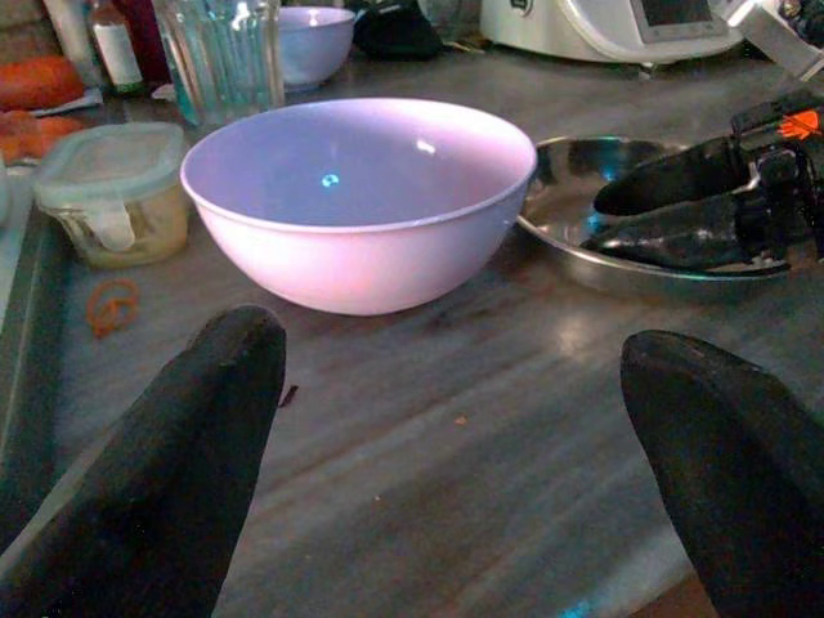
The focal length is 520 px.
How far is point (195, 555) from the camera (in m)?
0.065
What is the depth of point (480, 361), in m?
0.206
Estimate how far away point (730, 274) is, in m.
0.207
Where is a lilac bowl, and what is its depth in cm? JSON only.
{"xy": [354, 193], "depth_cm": 27.0}
